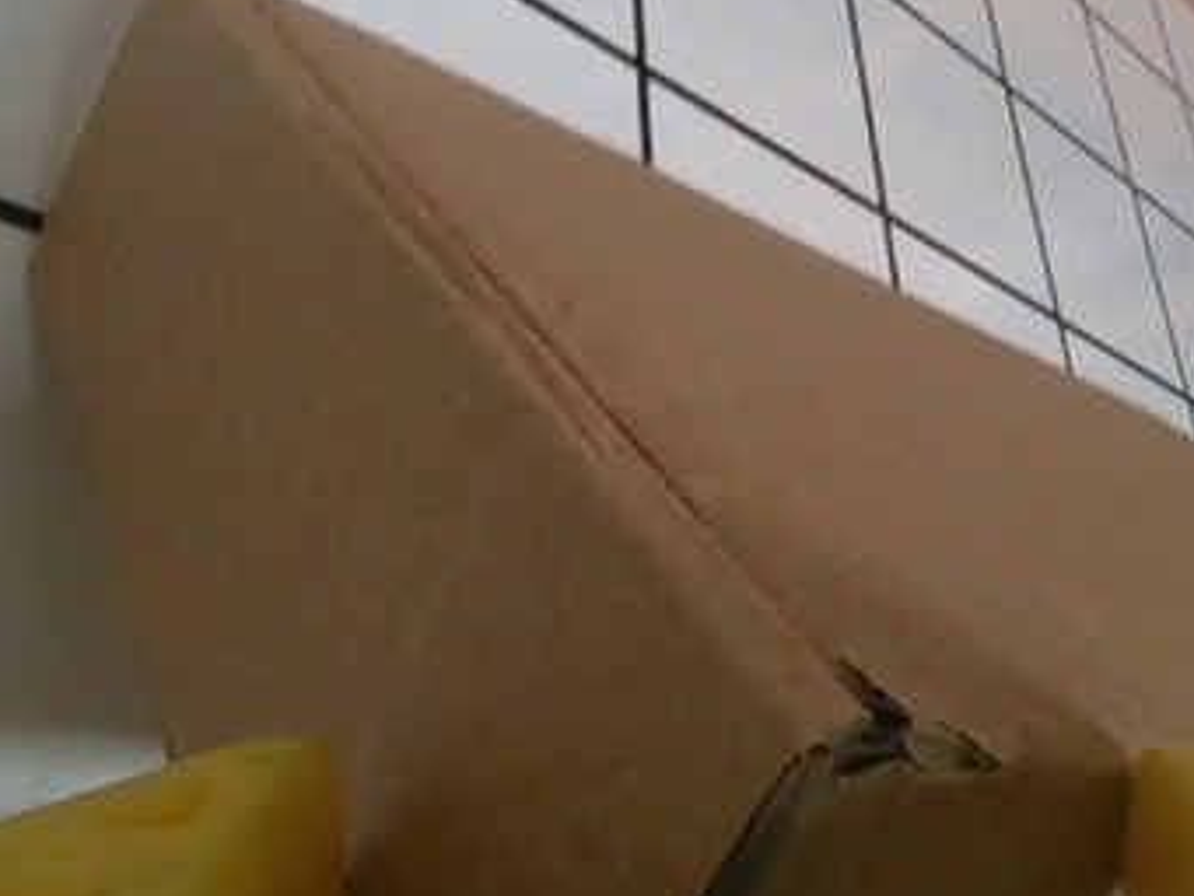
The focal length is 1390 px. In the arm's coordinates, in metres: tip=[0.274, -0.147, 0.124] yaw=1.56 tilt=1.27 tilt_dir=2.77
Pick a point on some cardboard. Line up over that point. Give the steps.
Cardboard: pixel (733, 624)
Where the gripper would land: (735, 813)
Error right in the image ~ -0.013 m
Error up in the image ~ 0.006 m
Image right, in the arm's axes = (cos(yaw), sin(yaw)) = (cos(1.56), sin(1.56)) = (0.011, 1.000)
Image up, in the arm's axes = (-sin(yaw), cos(yaw)) = (-1.000, 0.011)
Move = error right * image right + error up * image up = -0.013 * (0.011, 1.000) + 0.006 * (-1.000, 0.011) = (-0.006, -0.013) m
Goal = tip + move = (0.274, -0.147) + (-0.006, -0.013) = (0.268, -0.160) m
Distance to move = sqrt((-0.006)**2 + (-0.013)**2) = 0.014 m
Lined up to begin with (within 0.02 m)? 0.014 < 0.02, so yes
